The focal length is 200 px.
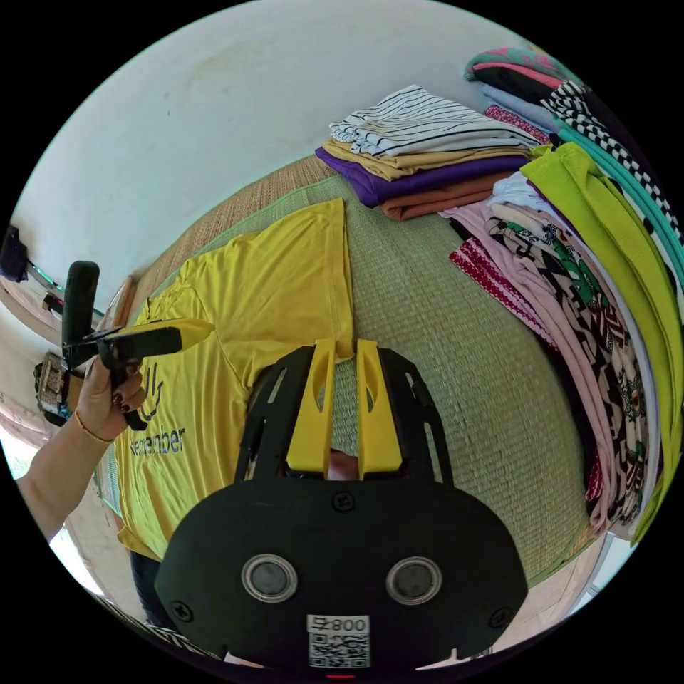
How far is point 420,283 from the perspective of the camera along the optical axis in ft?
0.706

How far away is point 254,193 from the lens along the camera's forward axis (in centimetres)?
47.0

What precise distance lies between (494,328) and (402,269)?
4.95 inches

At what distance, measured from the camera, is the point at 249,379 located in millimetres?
228

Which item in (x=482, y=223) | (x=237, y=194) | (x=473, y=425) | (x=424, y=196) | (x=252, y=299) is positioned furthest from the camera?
(x=237, y=194)

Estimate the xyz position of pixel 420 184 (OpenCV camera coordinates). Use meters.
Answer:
(0.098, -0.208, 0.197)

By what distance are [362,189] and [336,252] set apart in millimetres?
101

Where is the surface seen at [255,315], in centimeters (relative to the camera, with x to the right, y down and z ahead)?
(-13.0, -4.5, 27.1)

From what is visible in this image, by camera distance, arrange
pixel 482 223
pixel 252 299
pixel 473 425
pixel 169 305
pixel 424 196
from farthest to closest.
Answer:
pixel 169 305, pixel 252 299, pixel 424 196, pixel 482 223, pixel 473 425

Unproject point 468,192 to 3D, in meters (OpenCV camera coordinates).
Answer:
(0.186, -0.230, 0.211)

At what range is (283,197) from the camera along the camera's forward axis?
0.394 metres

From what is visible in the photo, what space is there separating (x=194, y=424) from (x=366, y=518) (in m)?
0.313

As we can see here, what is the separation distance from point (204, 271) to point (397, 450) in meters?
0.515

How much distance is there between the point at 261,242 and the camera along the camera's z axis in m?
0.340

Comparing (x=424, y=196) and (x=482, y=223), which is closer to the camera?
(x=482, y=223)

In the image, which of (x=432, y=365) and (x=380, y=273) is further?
(x=380, y=273)

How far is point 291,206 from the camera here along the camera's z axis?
35.8cm

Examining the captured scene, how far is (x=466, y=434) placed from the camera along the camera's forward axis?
0.150 m

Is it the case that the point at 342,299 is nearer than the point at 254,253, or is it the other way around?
the point at 342,299

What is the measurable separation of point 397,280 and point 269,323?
174 mm

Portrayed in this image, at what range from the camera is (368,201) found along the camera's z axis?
0.757 feet

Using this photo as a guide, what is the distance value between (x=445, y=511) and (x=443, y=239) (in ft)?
0.945

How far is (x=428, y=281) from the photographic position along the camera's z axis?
213 mm
